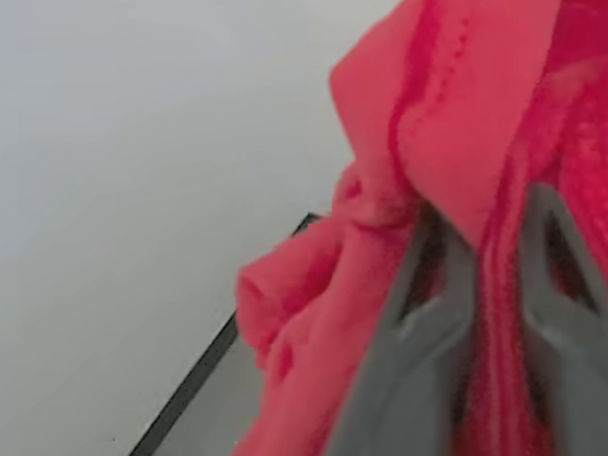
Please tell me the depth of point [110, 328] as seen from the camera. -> Around 65.0 cm
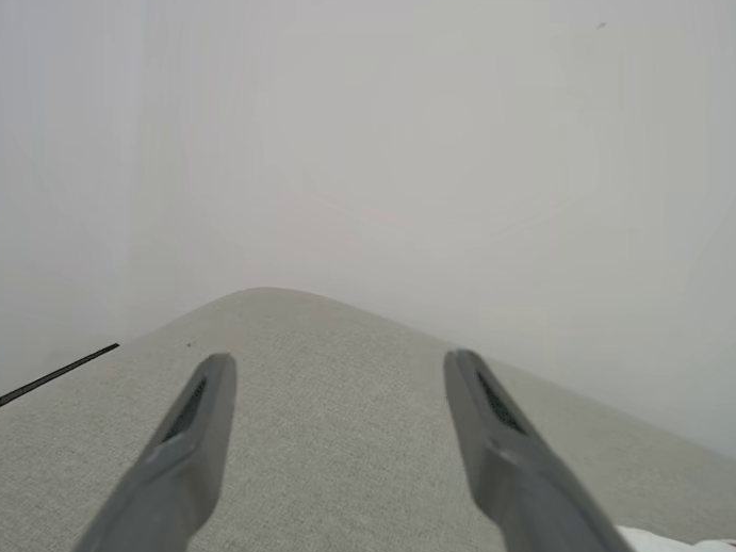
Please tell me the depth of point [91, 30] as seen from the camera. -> Around 65.1 cm
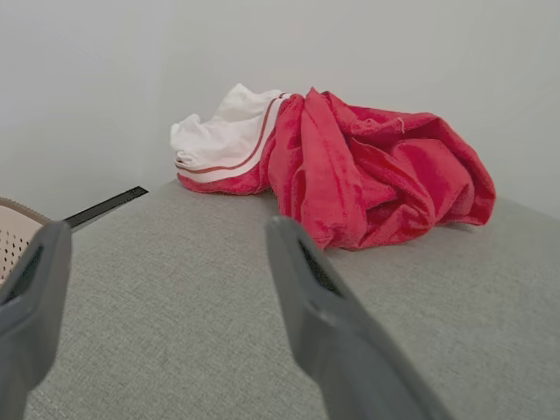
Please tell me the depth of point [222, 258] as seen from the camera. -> Around 35.9 cm
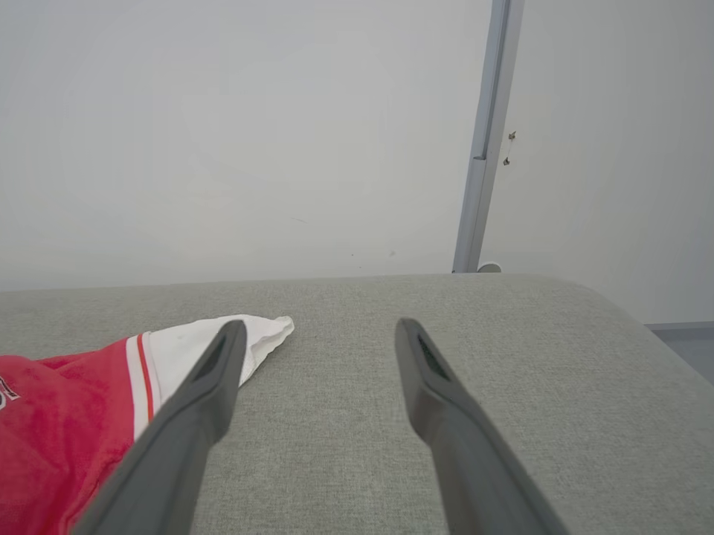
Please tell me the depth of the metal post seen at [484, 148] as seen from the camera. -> Around 61.5 cm
